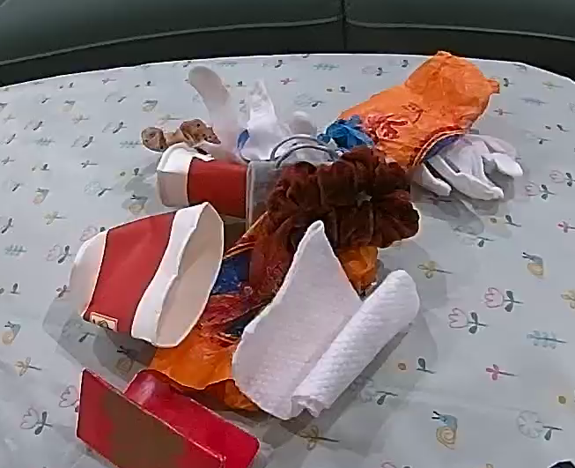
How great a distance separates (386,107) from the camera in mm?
406

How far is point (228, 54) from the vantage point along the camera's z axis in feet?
2.980

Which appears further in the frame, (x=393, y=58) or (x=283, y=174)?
(x=393, y=58)

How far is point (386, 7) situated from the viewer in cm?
82.1

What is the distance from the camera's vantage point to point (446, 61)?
410 mm

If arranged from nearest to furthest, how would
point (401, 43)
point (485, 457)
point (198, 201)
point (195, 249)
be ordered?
point (485, 457), point (195, 249), point (198, 201), point (401, 43)

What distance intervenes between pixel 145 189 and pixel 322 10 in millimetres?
565

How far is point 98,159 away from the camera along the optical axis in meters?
0.460

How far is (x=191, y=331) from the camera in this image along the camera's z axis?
30.5 centimetres

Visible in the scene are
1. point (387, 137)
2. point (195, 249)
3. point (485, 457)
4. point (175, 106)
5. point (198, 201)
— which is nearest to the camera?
point (485, 457)

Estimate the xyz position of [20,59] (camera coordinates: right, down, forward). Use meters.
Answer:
(-0.518, -0.355, 0.936)

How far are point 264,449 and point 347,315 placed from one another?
0.297ft

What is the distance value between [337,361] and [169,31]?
0.781 metres

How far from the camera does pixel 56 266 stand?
1.252 ft

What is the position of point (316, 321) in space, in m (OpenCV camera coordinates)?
(0.016, 0.047, 0.292)

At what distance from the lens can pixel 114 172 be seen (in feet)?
1.460

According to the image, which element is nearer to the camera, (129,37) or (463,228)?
(463,228)

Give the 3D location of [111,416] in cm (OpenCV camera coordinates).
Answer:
(-9.3, 9.2, 26.0)

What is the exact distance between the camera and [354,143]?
0.371 meters

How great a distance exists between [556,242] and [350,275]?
15.6 cm

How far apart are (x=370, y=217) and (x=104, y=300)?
16.5cm

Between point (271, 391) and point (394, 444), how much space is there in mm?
72

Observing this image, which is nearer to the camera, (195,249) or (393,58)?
(195,249)
